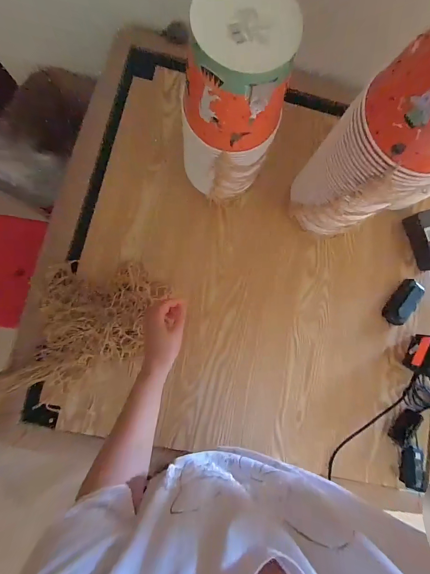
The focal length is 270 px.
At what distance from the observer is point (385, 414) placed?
59.3 cm

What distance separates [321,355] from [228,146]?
45.4cm

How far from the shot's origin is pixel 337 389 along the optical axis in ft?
1.936

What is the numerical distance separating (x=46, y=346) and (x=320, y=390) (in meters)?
0.555

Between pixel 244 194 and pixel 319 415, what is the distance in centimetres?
50.1

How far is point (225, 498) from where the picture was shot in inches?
11.17

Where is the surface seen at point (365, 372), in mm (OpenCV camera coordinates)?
(327, 184, 593)

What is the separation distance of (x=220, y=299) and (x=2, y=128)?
75.7 centimetres

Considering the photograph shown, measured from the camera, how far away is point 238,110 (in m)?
0.344

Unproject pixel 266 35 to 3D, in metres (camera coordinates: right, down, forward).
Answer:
(0.060, -0.297, 0.310)

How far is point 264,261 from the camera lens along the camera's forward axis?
0.590m

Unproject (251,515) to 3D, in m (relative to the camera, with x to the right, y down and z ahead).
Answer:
(0.034, 0.211, 0.262)

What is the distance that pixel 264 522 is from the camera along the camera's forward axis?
256mm

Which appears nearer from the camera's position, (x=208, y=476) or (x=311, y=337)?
(x=208, y=476)

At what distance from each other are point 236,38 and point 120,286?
42.6 centimetres

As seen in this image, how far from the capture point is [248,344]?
0.583 meters

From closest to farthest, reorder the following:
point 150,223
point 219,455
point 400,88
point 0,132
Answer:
point 400,88 → point 219,455 → point 150,223 → point 0,132

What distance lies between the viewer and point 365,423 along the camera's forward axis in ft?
1.933

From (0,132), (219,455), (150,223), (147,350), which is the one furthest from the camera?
(0,132)

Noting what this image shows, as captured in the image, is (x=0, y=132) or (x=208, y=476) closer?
(x=208, y=476)

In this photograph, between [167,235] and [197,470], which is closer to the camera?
[197,470]

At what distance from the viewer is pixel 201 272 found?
22.88 inches

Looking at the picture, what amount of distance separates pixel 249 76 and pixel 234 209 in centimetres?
30.4
